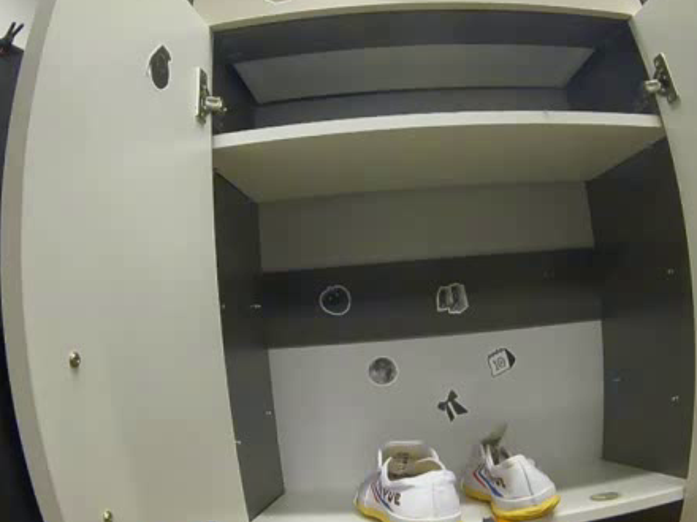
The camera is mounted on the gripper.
what depth is the grey shoe cabinet @ (428, 147) at
I need it in mm.
516 millimeters
Check if point (548, 486) is closer to camera than point (271, 10).
yes
Can you tell how far point (94, 171) is from the camera? I need it in mm.
249 millimeters
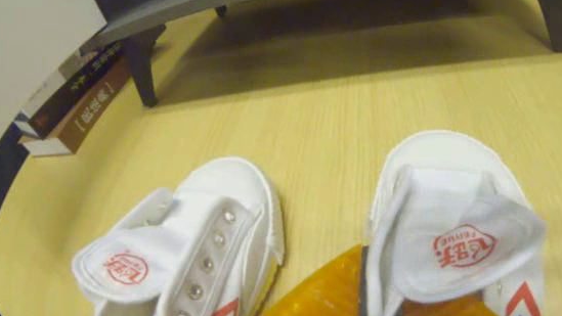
what depth is point (309, 216) at
I need it in mm.
211 millimeters
Check if point (337, 288) is closer to camera than point (289, 6).
yes
Can you tell how far point (495, 6) is from the camera? I need it in mm.
298 millimeters
